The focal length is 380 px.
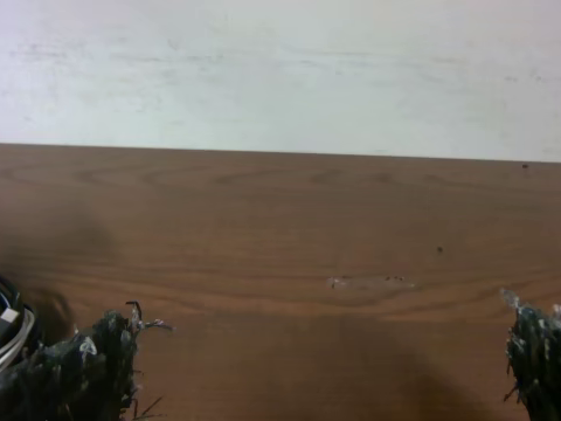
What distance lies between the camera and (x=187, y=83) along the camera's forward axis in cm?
58.1

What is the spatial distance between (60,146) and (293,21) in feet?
1.393

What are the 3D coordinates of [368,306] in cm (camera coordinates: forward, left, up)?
(33.0, -7.9, -8.5)

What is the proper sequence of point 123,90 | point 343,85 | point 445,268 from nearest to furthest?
point 445,268 < point 343,85 < point 123,90

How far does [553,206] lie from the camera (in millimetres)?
472

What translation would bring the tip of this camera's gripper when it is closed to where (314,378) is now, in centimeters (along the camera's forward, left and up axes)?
(17.8, -1.7, -8.7)

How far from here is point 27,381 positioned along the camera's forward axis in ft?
0.220

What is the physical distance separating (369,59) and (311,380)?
1.460 feet

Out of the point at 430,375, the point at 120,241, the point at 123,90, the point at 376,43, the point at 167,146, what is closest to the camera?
the point at 430,375

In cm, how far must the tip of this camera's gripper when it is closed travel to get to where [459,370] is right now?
23.5

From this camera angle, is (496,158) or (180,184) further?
(496,158)

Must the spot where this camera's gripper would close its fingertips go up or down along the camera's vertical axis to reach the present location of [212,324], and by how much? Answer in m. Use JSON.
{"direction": "down", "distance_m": 0.060}

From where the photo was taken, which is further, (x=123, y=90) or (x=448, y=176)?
(x=123, y=90)

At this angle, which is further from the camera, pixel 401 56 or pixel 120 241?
pixel 401 56

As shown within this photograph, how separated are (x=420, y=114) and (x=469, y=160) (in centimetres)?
11.9

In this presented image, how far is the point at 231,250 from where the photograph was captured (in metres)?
0.403

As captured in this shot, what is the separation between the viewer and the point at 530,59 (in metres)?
0.512

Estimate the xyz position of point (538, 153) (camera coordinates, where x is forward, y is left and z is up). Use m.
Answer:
(0.581, -0.421, 0.093)

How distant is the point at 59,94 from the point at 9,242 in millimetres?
289

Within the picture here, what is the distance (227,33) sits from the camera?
0.539m

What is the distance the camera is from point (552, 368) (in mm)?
74

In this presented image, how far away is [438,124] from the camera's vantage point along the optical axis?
22.58 inches

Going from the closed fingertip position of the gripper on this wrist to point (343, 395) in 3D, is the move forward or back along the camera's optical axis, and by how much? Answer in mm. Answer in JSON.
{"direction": "forward", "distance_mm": 165}

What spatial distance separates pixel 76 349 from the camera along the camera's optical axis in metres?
0.078

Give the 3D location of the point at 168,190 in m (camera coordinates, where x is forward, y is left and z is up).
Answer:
(0.518, 0.146, 0.027)

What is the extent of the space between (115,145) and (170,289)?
1.244 ft

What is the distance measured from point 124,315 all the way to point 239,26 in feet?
1.336
